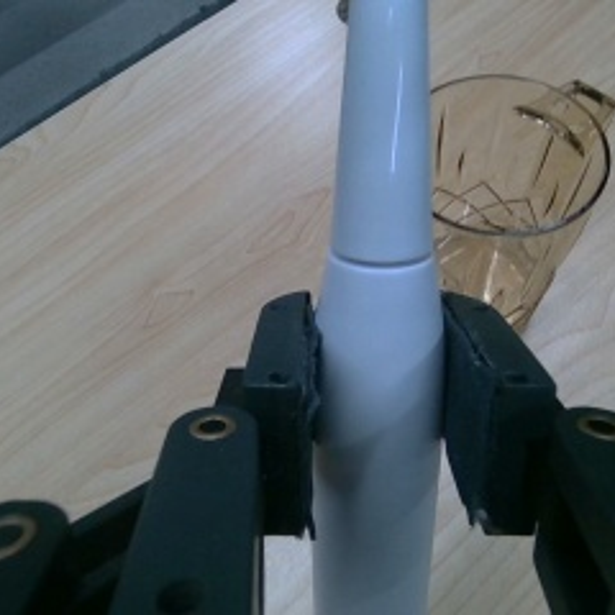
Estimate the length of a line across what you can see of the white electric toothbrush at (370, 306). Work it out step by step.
Real size ≈ 2.0 cm
Edge pixels: (316, 306), (442, 308)
Apparent size = sqrt((442 - 316)^2 + (308 - 306)^2) = 126 px
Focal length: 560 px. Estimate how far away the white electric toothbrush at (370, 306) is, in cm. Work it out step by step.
Distance from the camera = focal length * real size / apparent size = 560 * 2.0 / 126 = 8.9 cm
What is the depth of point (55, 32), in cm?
140.0
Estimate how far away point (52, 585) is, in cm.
5.5
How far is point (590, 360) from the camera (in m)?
0.263
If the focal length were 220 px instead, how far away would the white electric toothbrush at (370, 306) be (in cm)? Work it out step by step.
Distance from the camera = focal length * real size / apparent size = 220 * 2.0 / 126 = 3.5 cm
